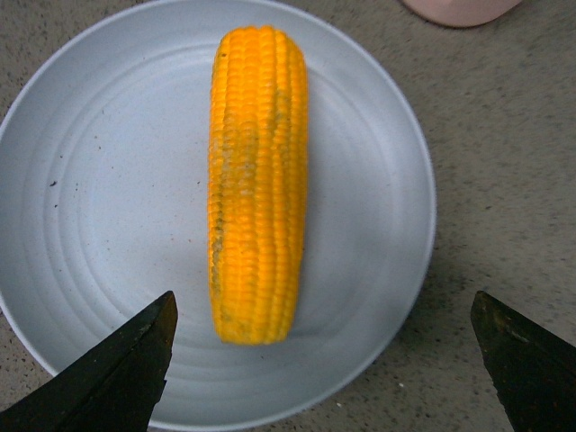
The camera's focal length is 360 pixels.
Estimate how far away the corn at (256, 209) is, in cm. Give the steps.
True span ≈ 14.2 cm
Edges: (254, 344), (259, 28)
Apparent span = √((259 − 254)² + (344 − 28)²) = 316 px
Depth = focal length × true span ÷ apparent span = 360 × 14.2 ÷ 316 = 16.2 cm
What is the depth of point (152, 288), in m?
0.188
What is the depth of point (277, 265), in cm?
15.1
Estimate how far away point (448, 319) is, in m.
0.202
